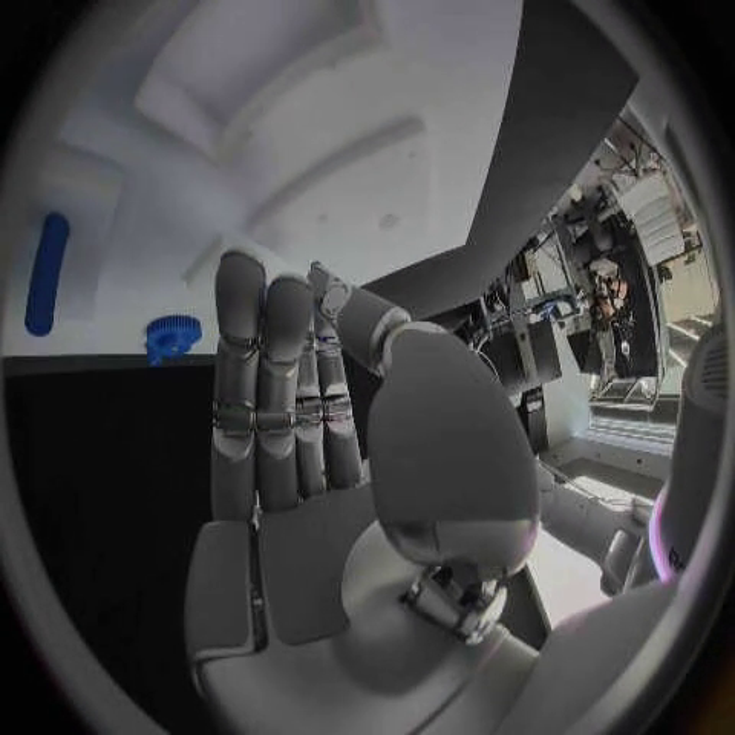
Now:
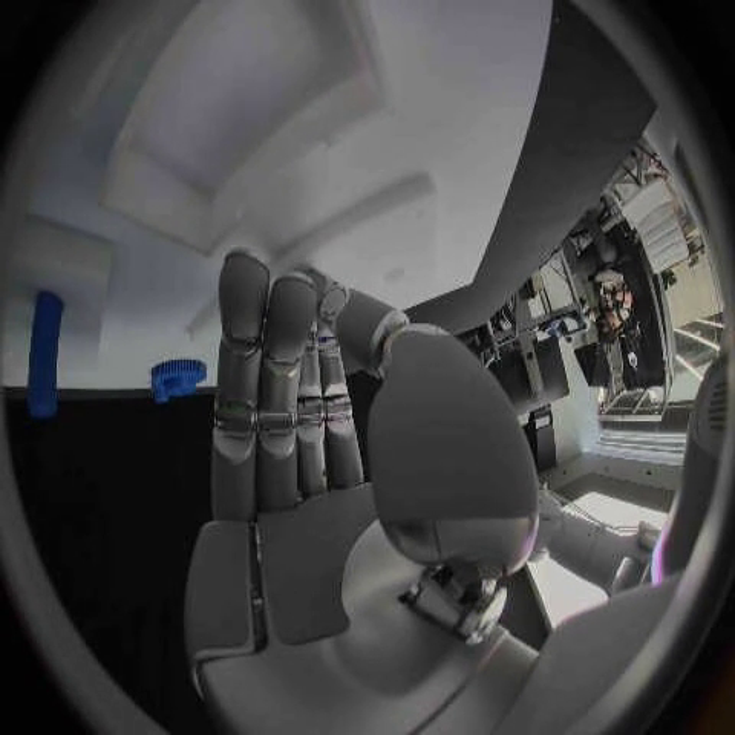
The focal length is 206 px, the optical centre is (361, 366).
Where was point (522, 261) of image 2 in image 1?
[513, 228]
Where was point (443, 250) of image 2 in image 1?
[436, 201]
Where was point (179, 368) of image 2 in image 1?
[175, 324]
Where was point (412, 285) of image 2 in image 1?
[406, 239]
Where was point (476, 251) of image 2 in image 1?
[469, 207]
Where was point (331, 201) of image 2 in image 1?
[332, 137]
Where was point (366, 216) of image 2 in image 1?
[363, 154]
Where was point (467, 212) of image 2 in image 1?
[458, 161]
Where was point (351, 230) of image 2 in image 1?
[349, 167]
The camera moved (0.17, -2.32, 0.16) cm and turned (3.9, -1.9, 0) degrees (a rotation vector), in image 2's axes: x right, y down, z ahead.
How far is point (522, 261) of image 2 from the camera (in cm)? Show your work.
In image 1: (513, 228)
Lens distortion: too large to triangulate
Estimated depth: about 18.6 cm
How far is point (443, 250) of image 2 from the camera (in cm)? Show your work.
In image 1: (436, 201)
Lens distortion: too large to triangulate
Estimated depth: about 13.2 cm
